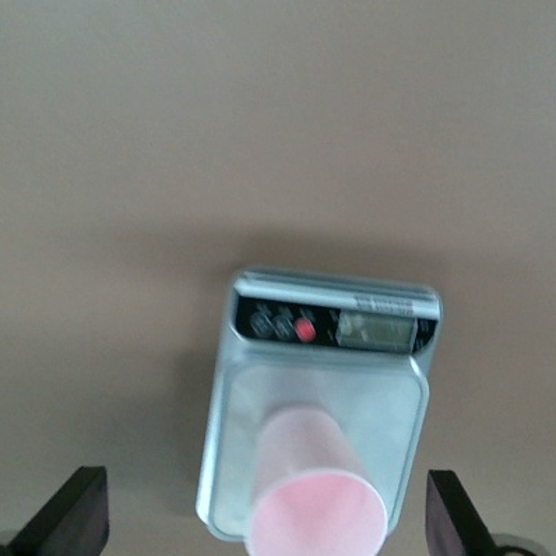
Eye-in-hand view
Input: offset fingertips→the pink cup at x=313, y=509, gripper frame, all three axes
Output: You'd move 0.016m to the right, 0.072m down and 0.118m forward.
